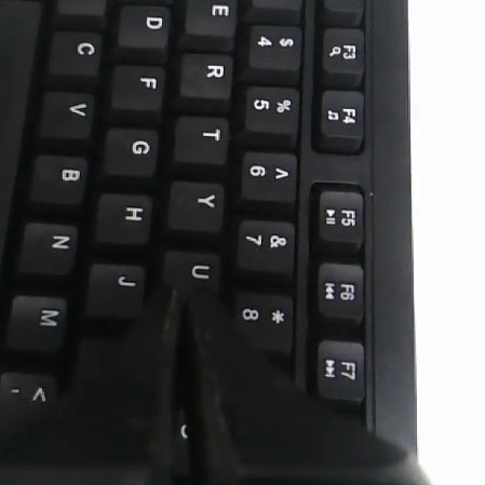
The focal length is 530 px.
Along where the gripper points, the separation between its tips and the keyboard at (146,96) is 5cm.
